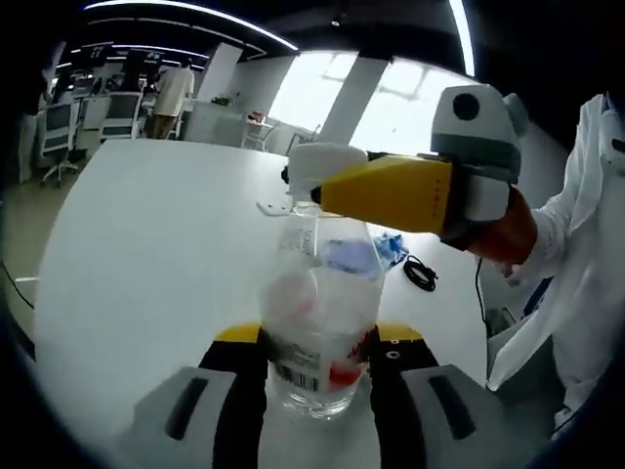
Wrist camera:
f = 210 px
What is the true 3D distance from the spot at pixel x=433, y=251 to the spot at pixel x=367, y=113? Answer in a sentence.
In the real scene, the spot at pixel x=433, y=251 and the spot at pixel x=367, y=113 are separated by 105.9 inches, point to point.
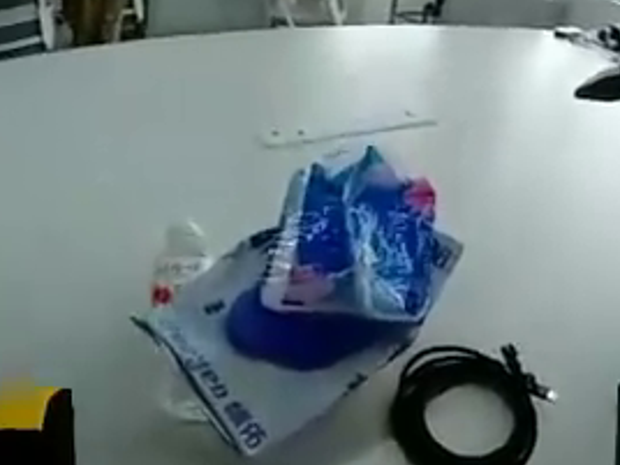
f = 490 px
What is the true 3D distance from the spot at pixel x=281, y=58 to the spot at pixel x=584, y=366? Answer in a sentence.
In the real scene, the spot at pixel x=281, y=58 and the spot at pixel x=584, y=366 are separated by 31.8 inches, point to point.
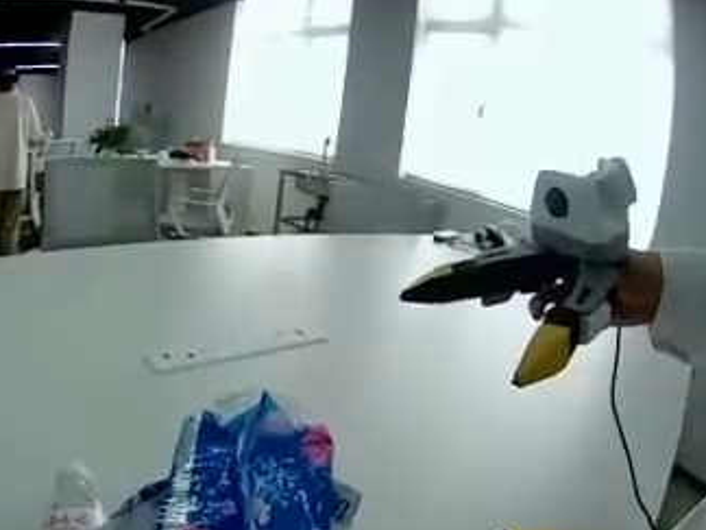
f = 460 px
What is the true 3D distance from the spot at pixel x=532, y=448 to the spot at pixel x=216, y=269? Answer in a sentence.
In the real scene, the spot at pixel x=532, y=448 and the spot at pixel x=216, y=269 are separated by 28.6 inches, point to point.
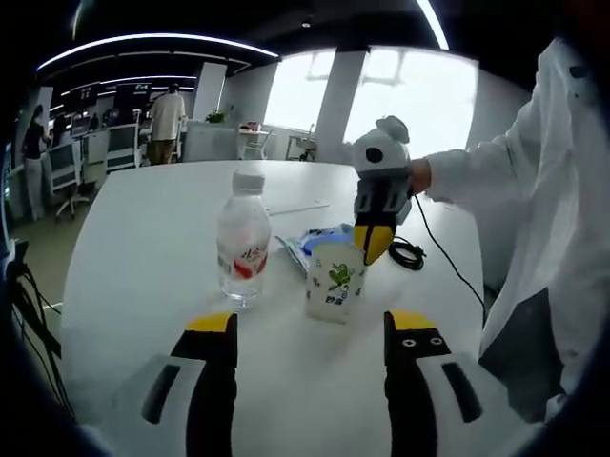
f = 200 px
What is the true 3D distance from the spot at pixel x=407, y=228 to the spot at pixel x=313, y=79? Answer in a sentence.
In the real scene, the spot at pixel x=407, y=228 and the spot at pixel x=313, y=79 are separated by 146.1 inches, point to point.
